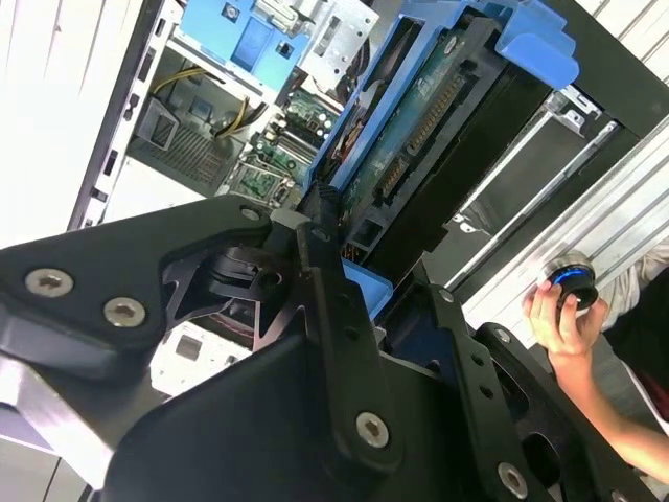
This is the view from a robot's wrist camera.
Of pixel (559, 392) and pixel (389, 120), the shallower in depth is pixel (559, 392).
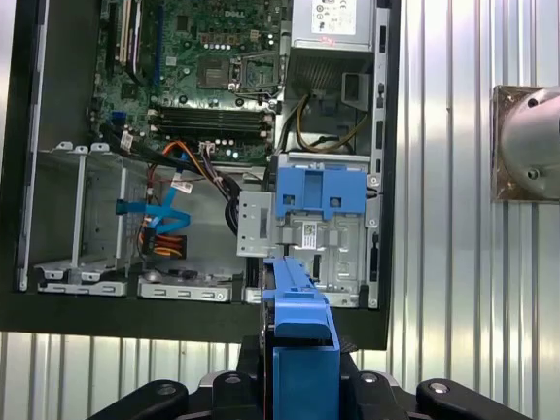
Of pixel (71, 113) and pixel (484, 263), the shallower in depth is pixel (71, 113).
